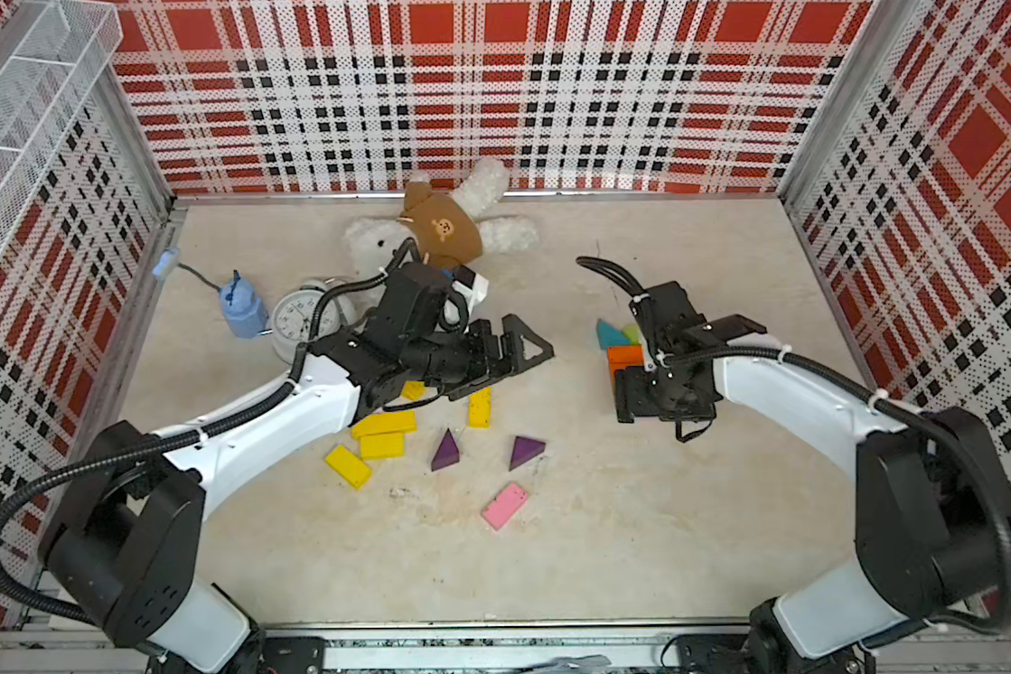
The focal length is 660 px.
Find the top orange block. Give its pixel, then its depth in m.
(616, 354), 1.014 m
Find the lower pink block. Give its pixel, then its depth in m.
(510, 500), 0.872 m
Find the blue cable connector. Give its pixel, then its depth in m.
(241, 305), 0.986 m
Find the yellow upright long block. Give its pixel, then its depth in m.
(481, 403), 0.958 m
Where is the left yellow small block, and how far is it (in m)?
(350, 466), 0.906 m
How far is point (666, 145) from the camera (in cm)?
121.5
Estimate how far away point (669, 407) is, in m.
0.788
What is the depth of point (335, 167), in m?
1.247
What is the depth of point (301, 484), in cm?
90.5
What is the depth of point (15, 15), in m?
0.859
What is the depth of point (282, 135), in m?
1.181
